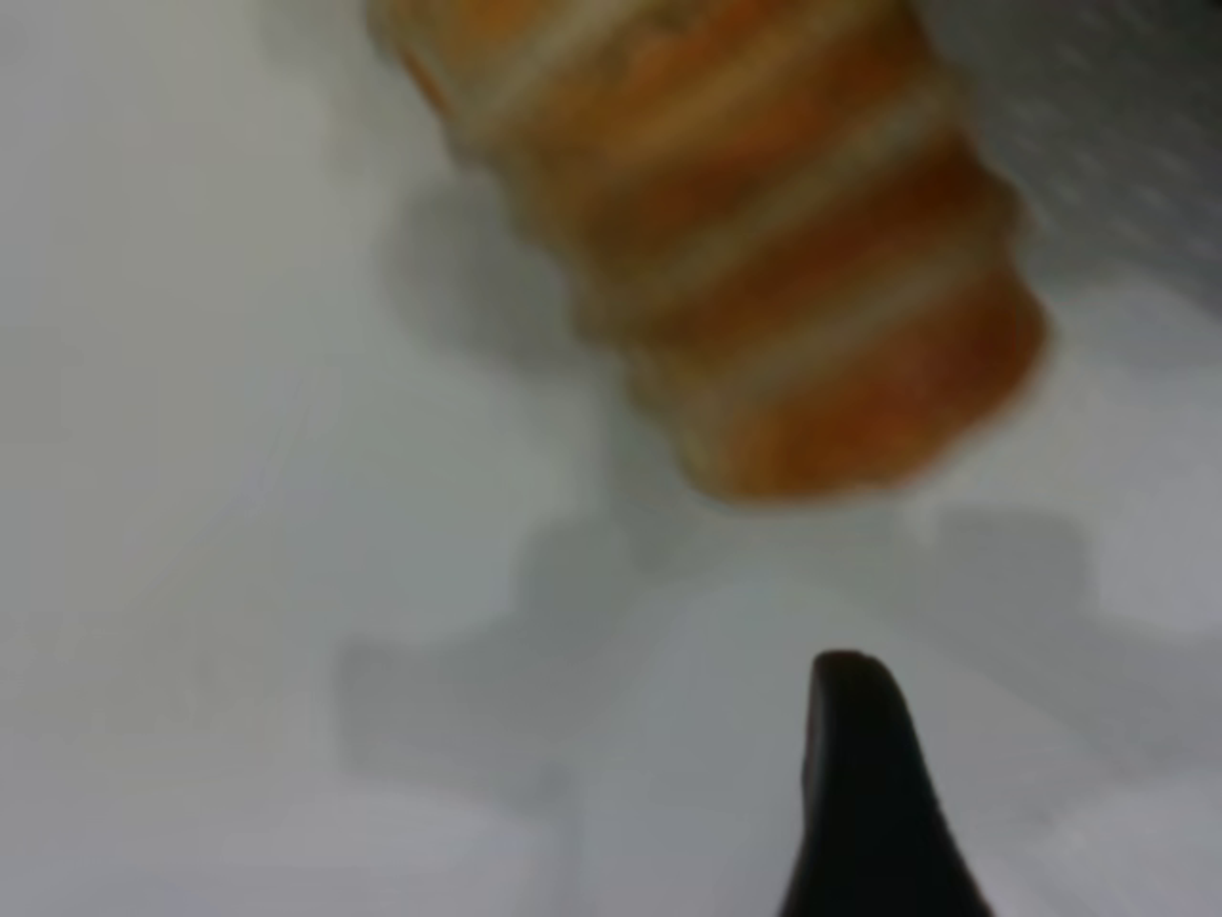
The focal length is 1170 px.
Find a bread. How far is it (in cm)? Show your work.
Position in the image: (764, 249)
Opposite edges: (572, 285), (926, 34)
Size in pixels = sqrt((926 - 572)^2 + (285 - 34)^2) = 434 px
Actual size: about 5.7 cm
Distance from the camera = focal length * actual size / size in pixels = 1170 * 5.7 / 434 = 15.4 cm
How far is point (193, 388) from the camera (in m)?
0.200
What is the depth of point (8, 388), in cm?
20.0
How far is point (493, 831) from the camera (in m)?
0.212
